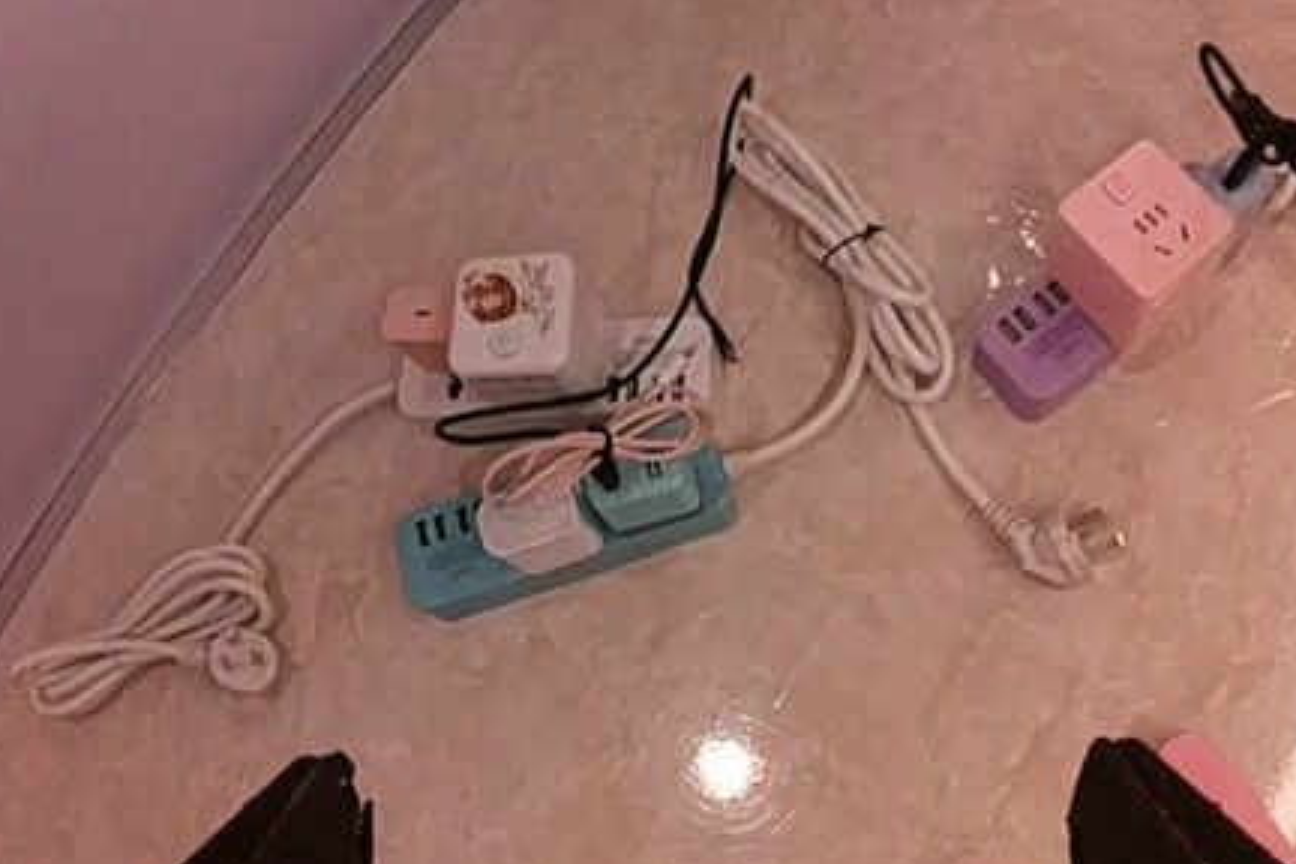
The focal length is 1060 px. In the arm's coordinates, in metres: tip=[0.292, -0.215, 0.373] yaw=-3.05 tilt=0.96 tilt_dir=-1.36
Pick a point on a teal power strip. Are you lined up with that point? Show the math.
Teal power strip: at (454, 580)
Spot straight below the gripper: (855, 804)
Offset right in the image: about -0.176 m
Offset up in the image: about 0.104 m
Image right, in the arm's axes = (cos(yaw), sin(yaw)) = (cos(-3.05), sin(-3.05)) = (-0.996, -0.091)
Image up, in the arm's axes = (-sin(yaw), cos(yaw)) = (0.091, -0.996)
Move = offset right * image right + offset up * image up = -0.176 * (-0.996, -0.091) + 0.104 * (0.091, -0.996) = (0.185, -0.088) m
Goal = tip + move = (0.292, -0.215) + (0.185, -0.088) = (0.477, -0.303) m
Distance to move = sqrt(0.185^2 + (-0.088)^2) = 0.205 m
Lined up (within 0.02 m)? 0.205 >= 0.02, so no
